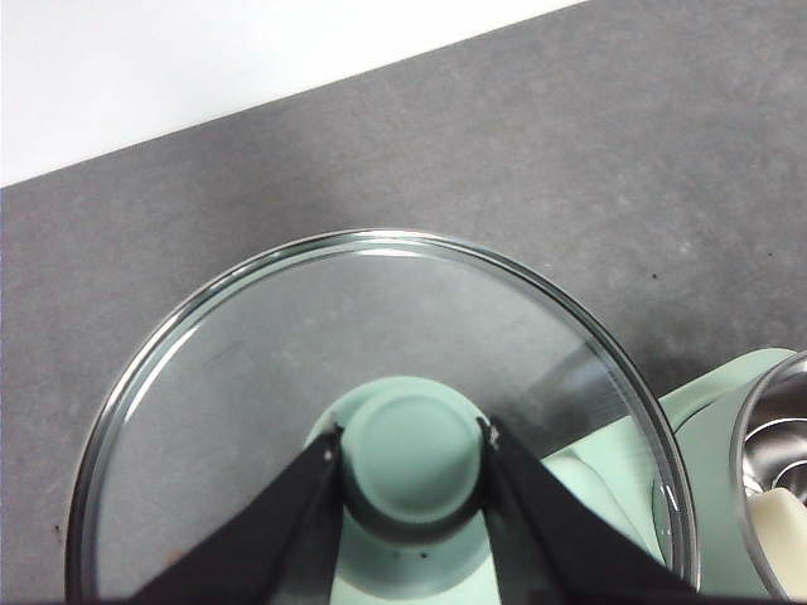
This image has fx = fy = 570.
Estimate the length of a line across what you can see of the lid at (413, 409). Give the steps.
Actual span ≈ 15.2 cm
Edges: (98, 417), (655, 404)
Span in pixels = sqrt((655 - 98)^2 + (417 - 404)^2) = 557 px
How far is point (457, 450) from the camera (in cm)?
10.8
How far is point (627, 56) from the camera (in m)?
0.557
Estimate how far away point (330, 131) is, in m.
0.499
